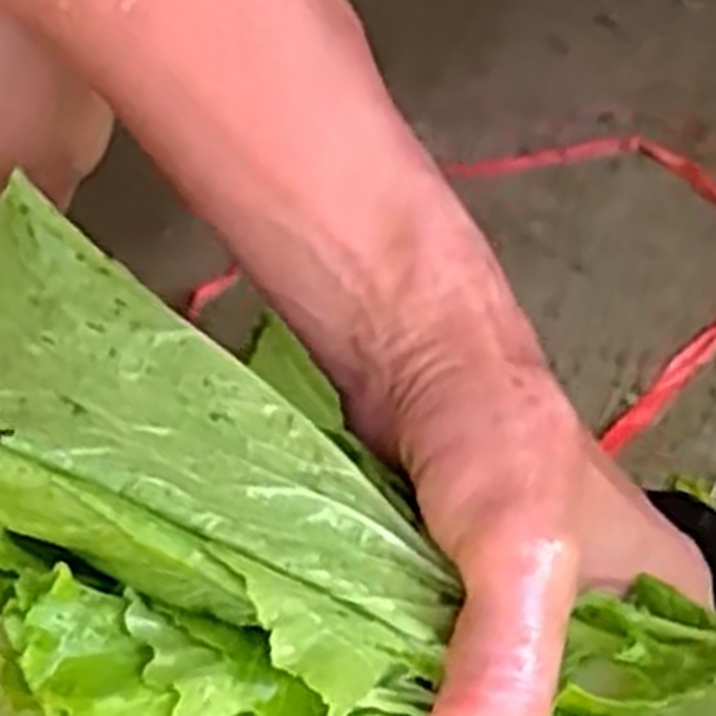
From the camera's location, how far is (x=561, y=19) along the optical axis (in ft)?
3.33

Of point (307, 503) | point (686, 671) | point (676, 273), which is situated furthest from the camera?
point (676, 273)

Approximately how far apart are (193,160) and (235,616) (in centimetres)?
12.3

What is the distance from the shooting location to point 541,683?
0.28 metres

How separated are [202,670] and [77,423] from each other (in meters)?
0.06

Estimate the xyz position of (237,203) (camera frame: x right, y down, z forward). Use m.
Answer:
(-0.032, -0.040, 0.342)

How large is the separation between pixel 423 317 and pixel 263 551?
0.08m

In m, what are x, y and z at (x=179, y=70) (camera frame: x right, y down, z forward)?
(-0.045, -0.072, 0.329)

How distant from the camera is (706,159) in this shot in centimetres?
94.1

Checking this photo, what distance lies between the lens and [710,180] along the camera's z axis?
927mm

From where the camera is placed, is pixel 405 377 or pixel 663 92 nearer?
pixel 405 377

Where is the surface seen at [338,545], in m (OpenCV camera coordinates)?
(-0.005, 0.046, 0.304)

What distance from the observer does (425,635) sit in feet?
0.97

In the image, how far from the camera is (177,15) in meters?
0.33

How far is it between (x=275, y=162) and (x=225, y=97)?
0.02m

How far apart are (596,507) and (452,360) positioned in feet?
0.17

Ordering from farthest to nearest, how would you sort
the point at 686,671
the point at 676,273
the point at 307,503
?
the point at 676,273, the point at 307,503, the point at 686,671

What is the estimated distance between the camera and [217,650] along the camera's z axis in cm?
28.2

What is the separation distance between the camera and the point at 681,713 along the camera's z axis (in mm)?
274

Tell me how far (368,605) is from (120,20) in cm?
15.7

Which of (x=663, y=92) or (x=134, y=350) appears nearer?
(x=134, y=350)

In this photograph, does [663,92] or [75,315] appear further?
[663,92]

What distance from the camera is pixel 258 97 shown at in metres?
0.33
